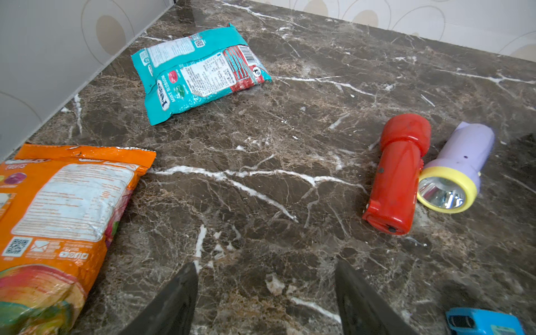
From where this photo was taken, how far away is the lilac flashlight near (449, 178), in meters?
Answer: The depth is 0.170 meters.
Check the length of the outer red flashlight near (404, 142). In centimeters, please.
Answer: Around 12.3 centimeters long.
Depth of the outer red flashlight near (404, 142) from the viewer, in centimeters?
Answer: About 19.6 centimeters.
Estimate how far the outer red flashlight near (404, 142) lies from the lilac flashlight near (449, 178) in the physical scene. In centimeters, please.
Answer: Estimated: 4.7 centimeters.
